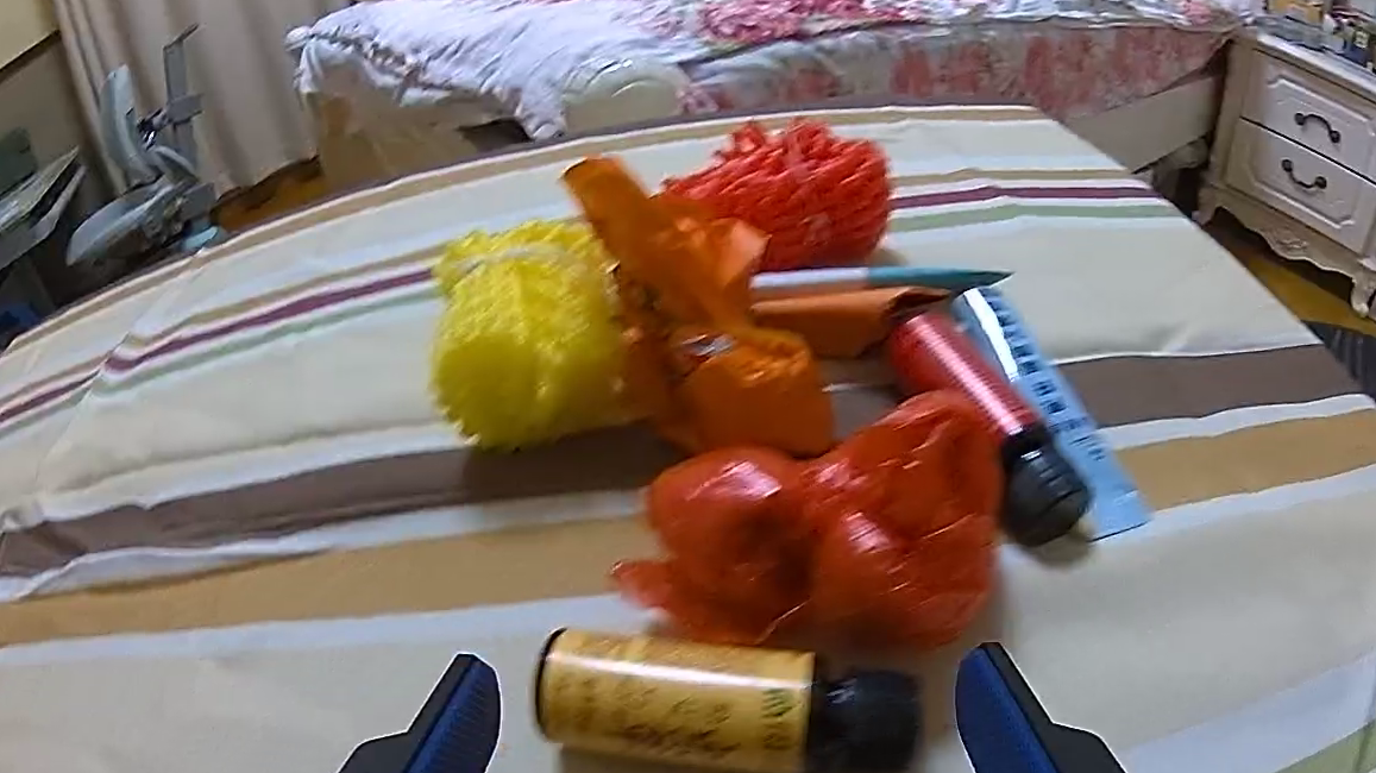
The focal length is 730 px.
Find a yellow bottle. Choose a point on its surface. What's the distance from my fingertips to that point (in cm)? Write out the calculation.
Where the fingertips would meet: pixel (724, 668), depth ~ 13.1 cm
Yellow bottle: pixel (682, 704), depth ~ 12.5 cm
Forward = object depth - fingertip depth = 12.5 - 13.1 = -0.6 cm
Right of the fingertips ~ -0.8 cm
Down from the fingertips ~ 0.5 cm
Total distance = sqrt(forward**2 + right**2 + down**2) = sqrt((-0.6)**2 + (-0.8)**2 + 0.5**2) = 1.1 cm
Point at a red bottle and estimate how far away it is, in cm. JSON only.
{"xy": [950, 356], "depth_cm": 18.6}
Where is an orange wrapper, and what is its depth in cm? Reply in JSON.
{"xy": [717, 345], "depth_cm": 17.0}
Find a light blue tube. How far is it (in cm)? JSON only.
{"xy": [1056, 404], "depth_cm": 18.7}
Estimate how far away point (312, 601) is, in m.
0.171
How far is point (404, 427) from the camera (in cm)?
21.7
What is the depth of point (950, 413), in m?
0.131
